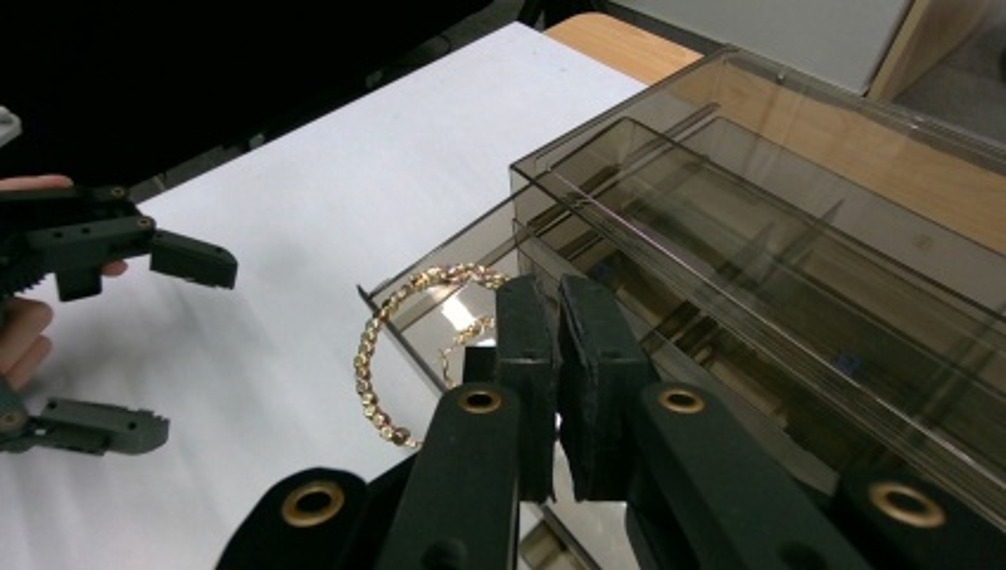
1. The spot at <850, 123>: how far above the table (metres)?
0.093 m
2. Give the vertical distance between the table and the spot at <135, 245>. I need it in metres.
0.066 m
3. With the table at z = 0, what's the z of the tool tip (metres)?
0.144 m
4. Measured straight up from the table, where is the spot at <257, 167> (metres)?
0.000 m
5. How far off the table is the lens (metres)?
0.237 m
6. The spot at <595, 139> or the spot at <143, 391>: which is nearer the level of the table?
The spot at <143, 391>
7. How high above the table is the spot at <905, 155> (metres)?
0.088 m
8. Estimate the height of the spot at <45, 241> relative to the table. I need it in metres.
0.090 m
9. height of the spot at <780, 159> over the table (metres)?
0.066 m
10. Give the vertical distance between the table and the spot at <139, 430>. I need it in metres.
0.060 m
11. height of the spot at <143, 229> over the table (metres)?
0.072 m
